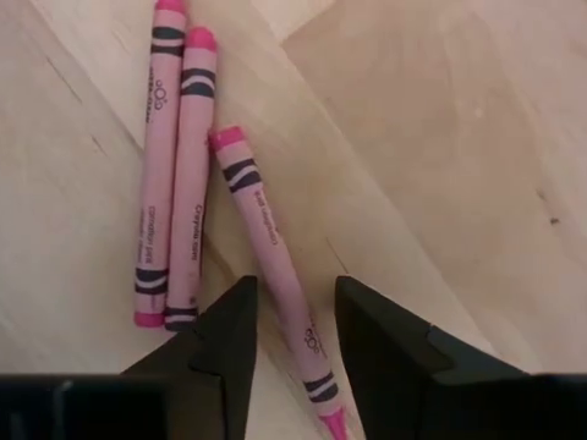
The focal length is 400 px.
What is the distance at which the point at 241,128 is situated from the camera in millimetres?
99

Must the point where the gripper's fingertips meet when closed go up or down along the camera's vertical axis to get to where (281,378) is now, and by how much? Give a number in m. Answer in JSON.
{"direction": "down", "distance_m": 0.023}

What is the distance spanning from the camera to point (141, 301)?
93 mm

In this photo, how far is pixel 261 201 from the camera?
98 mm

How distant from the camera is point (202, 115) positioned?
0.10 m

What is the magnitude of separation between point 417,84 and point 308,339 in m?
0.07

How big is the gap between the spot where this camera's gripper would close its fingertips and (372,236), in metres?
0.02

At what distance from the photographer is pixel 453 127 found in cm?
10.4

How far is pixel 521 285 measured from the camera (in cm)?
10.9

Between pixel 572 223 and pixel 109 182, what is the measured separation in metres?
0.12

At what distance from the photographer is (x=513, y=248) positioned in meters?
0.11

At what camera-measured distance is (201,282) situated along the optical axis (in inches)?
4.01

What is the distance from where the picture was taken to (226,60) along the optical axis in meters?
0.10

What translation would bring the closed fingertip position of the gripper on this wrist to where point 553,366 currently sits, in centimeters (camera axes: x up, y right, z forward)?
(-2.1, 6.8, 0.2)

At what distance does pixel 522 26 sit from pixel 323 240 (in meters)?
0.07

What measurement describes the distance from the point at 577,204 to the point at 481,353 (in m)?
0.07

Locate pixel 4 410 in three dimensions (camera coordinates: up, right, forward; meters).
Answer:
(-0.017, -0.026, 0.033)

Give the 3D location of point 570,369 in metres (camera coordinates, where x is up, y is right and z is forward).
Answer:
(-0.041, 0.075, 0.112)

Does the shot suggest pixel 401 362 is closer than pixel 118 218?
Yes

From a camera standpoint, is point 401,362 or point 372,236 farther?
point 372,236

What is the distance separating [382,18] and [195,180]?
2.42 inches

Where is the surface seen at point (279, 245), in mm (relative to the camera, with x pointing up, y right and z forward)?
(-6, -4, 99)

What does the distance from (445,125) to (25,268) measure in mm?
115

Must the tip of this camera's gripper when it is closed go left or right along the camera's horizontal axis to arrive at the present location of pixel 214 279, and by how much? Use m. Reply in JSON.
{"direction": "left", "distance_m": 0.023}

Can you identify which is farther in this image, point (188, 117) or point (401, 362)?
point (188, 117)
